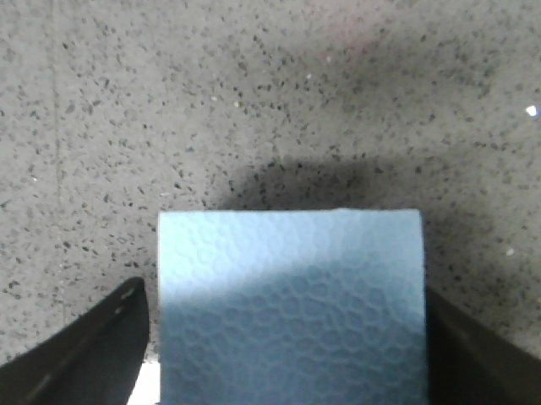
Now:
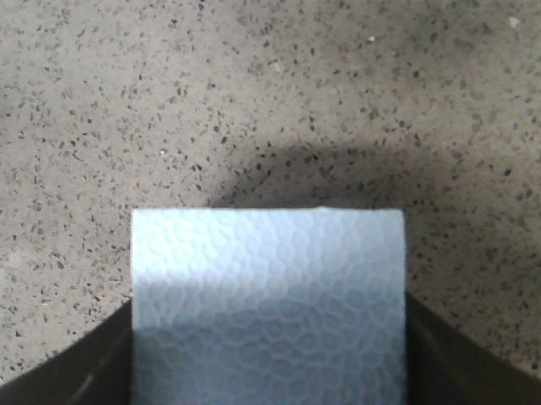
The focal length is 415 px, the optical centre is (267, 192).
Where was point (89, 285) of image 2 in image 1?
out of view
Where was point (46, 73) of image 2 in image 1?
out of view
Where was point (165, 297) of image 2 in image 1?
moved
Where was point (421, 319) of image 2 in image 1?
on the gripper
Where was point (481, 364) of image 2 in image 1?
on the gripper
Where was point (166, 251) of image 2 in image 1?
moved
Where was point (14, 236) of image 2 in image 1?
out of view
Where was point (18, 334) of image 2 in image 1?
out of view
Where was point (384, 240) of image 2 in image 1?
moved
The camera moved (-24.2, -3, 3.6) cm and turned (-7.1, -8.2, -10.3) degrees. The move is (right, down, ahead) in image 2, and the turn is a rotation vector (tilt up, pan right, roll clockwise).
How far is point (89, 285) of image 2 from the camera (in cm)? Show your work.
Match in image 1: out of view, so can't triangulate
Estimated depth: about 16.7 cm
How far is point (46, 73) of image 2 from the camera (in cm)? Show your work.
Match in image 1: out of view, so can't triangulate
Estimated depth: about 16.9 cm
